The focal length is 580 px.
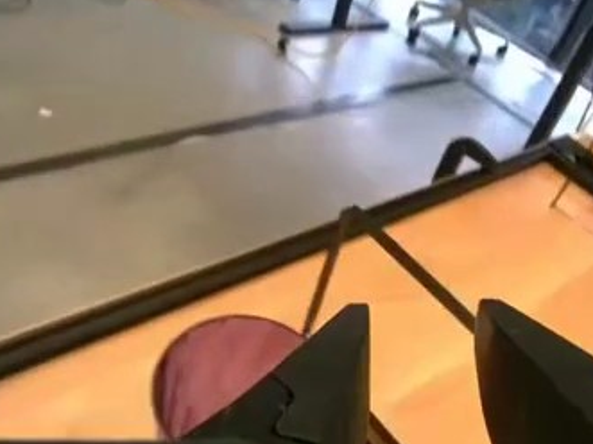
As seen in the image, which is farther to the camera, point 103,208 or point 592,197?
point 103,208

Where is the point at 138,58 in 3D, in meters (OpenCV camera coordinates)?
(-0.647, -0.681, 2.502)

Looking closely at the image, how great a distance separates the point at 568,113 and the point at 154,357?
219.6cm

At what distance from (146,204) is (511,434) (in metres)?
1.82

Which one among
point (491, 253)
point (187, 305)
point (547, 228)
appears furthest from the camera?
point (547, 228)

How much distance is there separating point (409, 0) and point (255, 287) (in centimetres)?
352.8

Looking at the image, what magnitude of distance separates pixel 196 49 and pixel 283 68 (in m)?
0.40

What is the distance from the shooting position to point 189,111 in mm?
2274

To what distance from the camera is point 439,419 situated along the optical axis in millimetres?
426

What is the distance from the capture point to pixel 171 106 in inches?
89.74

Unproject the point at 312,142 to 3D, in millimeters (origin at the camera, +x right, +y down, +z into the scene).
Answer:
(69, -313, 2299)

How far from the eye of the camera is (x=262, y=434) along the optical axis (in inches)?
2.39

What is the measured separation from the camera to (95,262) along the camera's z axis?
1621mm

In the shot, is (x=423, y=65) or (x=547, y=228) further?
(x=423, y=65)

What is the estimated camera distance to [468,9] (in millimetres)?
3380

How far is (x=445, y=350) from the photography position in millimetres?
479

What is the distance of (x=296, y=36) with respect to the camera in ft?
9.91

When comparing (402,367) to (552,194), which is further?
(552,194)

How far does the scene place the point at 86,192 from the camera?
1821 millimetres

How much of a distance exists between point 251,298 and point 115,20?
8.212 ft

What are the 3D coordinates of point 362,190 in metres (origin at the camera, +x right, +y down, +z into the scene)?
(0.248, -0.115, 2.126)

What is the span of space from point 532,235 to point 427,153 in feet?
6.04

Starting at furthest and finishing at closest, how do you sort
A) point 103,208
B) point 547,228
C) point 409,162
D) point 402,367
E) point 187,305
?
point 409,162
point 103,208
point 547,228
point 187,305
point 402,367
